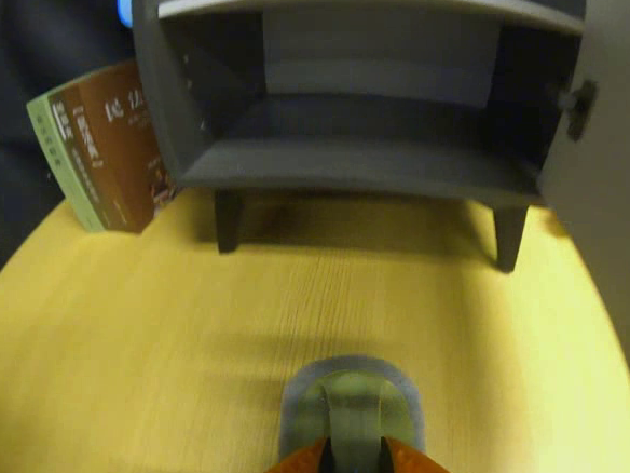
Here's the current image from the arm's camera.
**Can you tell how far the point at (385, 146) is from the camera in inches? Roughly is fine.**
around 14 inches

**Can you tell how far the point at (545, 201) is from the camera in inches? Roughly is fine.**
around 10 inches

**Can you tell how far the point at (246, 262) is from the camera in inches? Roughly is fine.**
around 15 inches

